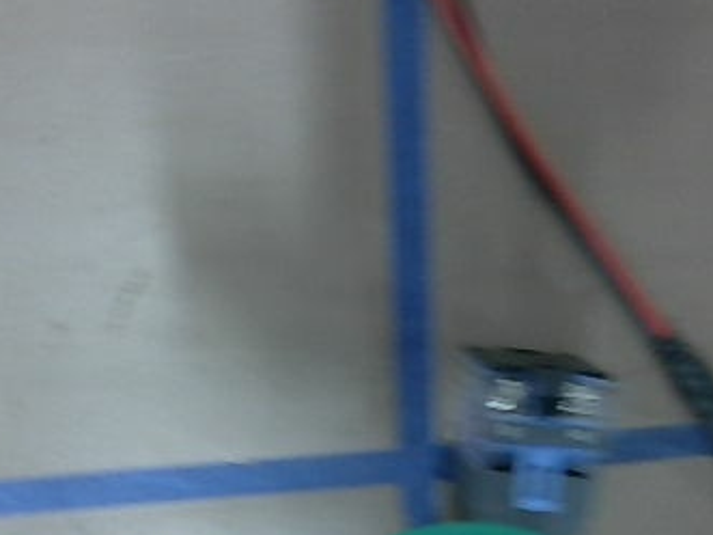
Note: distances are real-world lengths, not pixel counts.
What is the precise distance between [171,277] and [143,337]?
0.058ft

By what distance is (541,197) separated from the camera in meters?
0.26

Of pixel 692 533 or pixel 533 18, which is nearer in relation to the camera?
pixel 533 18

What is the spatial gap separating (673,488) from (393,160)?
0.398 ft

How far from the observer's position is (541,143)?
256 mm

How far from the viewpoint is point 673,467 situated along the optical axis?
275 mm

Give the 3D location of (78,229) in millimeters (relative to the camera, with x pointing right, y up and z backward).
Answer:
(-69, 9, -252)

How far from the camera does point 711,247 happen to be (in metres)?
0.26

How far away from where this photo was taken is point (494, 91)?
0.25 m

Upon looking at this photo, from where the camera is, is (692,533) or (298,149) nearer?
(298,149)

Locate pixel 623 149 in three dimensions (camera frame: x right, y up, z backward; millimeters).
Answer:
(69, 30, -258)

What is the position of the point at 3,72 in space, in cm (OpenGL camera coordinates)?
(-8.4, 4.6, -24.3)

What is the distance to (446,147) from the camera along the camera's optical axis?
0.26m

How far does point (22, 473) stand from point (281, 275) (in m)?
0.09

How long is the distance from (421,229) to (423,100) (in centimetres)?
3.3

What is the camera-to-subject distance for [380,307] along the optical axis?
26.2cm

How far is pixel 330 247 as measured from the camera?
258mm

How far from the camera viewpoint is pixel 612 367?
269mm

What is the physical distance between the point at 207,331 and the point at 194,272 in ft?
0.05
